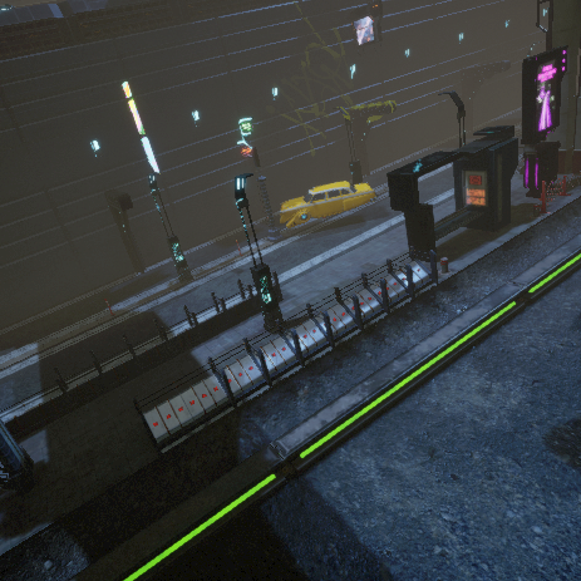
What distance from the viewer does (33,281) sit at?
20.0m

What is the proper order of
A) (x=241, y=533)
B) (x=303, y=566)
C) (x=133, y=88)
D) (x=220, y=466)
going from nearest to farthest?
(x=303, y=566), (x=241, y=533), (x=220, y=466), (x=133, y=88)

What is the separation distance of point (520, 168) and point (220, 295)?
17.7 metres

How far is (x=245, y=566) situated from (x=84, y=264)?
18001 millimetres

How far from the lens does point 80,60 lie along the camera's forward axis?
18.3m

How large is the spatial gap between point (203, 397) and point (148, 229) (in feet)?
48.1

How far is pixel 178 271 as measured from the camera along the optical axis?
19500mm

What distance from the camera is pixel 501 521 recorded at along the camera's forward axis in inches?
345

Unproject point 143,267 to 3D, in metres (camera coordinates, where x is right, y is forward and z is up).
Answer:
(-8.74, 22.81, 1.37)

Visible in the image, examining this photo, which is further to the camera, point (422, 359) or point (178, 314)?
point (178, 314)

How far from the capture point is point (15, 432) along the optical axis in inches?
463

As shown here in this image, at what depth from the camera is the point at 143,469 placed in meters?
10.1

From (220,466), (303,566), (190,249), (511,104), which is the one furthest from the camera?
(511,104)

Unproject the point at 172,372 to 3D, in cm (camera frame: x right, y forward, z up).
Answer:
(-407, 1342, -275)

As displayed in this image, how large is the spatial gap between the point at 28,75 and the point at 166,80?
678 centimetres

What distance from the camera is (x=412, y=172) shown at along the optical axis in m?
14.5

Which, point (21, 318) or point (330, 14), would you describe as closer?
point (21, 318)

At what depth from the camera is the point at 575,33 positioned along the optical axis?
1893 cm

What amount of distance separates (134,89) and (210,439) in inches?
726

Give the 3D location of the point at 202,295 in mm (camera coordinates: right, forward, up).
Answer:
(-4133, 18205, -197)

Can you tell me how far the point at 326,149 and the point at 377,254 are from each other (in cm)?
1335

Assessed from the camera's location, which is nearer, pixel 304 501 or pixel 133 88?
pixel 304 501

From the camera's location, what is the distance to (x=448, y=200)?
2214 cm
